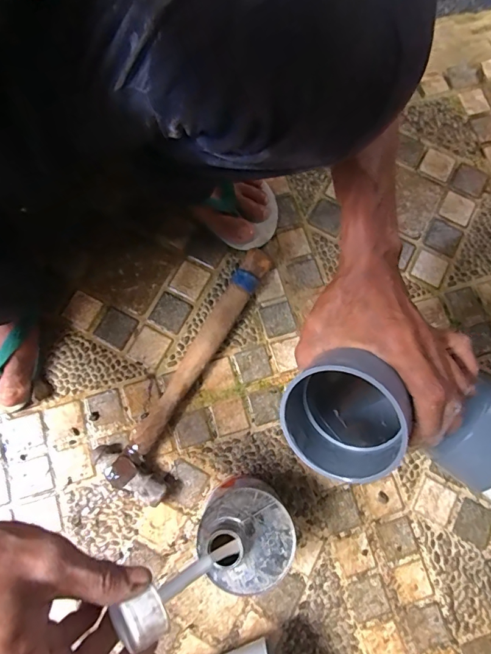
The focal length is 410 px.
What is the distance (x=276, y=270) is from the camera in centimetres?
56.7

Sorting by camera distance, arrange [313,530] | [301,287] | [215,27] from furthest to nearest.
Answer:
1. [301,287]
2. [313,530]
3. [215,27]

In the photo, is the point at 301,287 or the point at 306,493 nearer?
the point at 306,493

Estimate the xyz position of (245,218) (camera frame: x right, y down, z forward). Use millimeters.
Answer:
(0, -148, 559)

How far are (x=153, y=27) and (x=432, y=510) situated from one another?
1.842 feet

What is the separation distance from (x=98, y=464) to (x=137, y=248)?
291 millimetres

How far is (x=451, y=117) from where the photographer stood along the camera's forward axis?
637 millimetres

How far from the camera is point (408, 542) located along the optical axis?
50.0 cm

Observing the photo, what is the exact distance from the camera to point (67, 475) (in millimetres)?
505

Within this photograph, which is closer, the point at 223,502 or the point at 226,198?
the point at 223,502

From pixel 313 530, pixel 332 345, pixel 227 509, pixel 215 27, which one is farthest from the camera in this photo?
pixel 313 530

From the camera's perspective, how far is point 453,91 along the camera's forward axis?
0.64 metres

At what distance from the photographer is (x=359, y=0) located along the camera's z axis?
0.525 ft

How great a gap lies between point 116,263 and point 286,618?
493mm

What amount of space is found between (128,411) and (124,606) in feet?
0.92

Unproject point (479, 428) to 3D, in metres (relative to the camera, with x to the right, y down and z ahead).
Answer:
(0.211, 0.092, 0.369)

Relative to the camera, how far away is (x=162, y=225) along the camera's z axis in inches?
22.61

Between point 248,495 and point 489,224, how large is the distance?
1.680 feet

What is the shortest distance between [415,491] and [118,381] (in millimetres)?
403

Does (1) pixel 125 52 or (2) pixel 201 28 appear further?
(1) pixel 125 52

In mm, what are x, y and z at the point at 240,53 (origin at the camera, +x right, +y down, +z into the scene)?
(-2, -118, 177)

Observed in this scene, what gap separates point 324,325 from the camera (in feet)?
1.12

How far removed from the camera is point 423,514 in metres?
0.51
